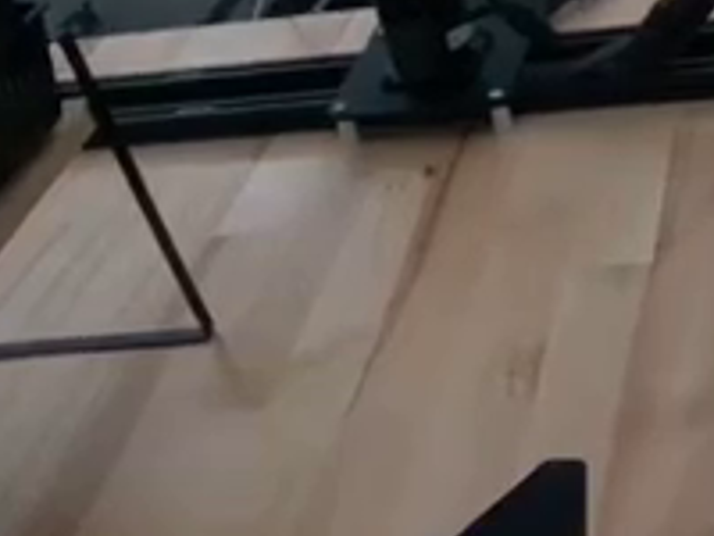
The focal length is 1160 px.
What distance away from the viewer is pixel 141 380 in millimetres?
659

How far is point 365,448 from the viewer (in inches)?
22.15

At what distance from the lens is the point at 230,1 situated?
321.7cm

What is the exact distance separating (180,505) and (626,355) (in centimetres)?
22.5

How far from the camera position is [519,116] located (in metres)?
0.782

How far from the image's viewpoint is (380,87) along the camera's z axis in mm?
817

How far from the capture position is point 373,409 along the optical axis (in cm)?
58.6

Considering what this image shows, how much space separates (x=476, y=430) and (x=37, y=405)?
0.253 metres

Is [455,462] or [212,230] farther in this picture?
[212,230]

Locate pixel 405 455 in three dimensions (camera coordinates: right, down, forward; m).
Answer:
(0.024, 0.089, 0.552)

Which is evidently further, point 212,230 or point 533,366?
point 212,230

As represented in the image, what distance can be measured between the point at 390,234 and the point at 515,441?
20.9 cm

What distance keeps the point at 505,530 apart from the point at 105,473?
54.2 cm

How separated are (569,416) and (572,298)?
0.296 ft

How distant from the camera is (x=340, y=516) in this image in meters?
0.531

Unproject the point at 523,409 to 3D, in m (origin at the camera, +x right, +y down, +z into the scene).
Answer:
(0.080, 0.068, 0.553)

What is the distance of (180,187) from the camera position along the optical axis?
82.7cm

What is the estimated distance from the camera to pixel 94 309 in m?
0.733

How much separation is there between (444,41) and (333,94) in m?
0.106

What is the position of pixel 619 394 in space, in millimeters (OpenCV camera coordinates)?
(125, 60, 540)
